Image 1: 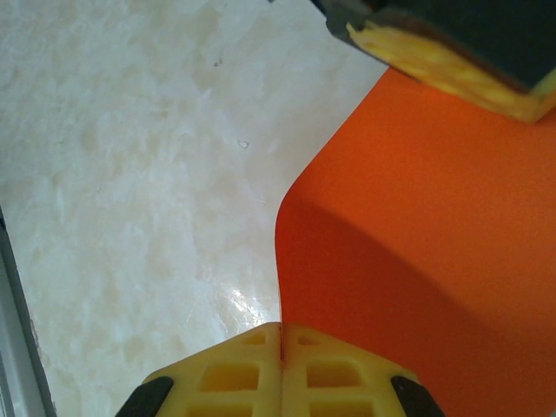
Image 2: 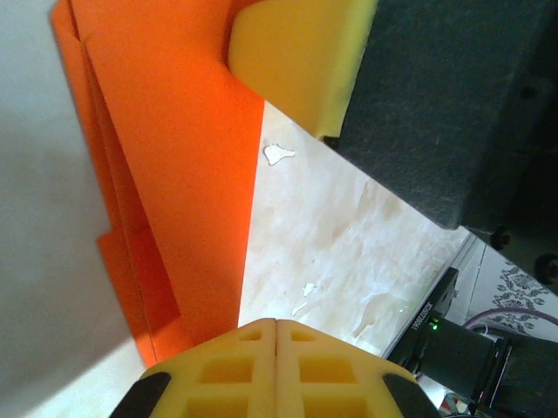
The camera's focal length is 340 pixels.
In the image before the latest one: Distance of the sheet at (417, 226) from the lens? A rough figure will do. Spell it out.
four inches
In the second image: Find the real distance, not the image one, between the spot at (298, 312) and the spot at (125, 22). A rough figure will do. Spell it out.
five inches
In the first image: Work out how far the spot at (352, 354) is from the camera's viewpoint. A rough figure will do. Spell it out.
three inches
